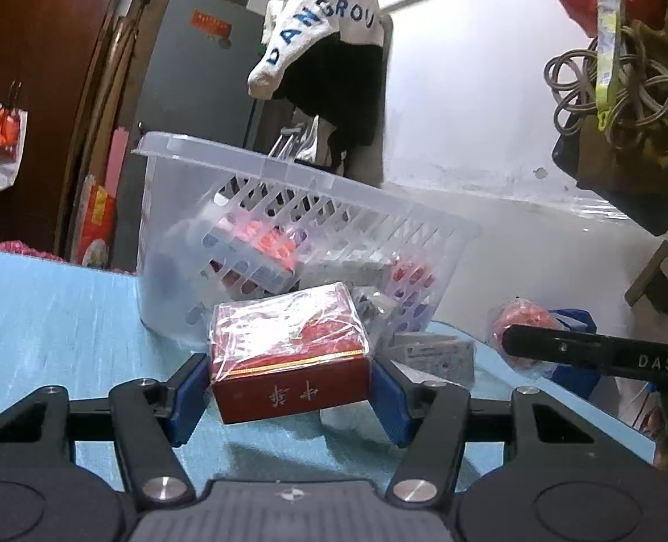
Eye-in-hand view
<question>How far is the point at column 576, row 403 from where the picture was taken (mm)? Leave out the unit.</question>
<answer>375</answer>
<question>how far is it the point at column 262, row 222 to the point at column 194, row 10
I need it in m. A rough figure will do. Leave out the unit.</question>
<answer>2.77</answer>
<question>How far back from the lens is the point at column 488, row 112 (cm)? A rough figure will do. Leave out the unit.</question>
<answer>105</answer>
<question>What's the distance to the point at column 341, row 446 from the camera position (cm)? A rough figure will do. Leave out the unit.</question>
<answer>20</answer>
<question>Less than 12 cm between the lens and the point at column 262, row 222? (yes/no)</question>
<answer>no</answer>
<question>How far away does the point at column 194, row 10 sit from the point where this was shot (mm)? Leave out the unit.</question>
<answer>2294</answer>
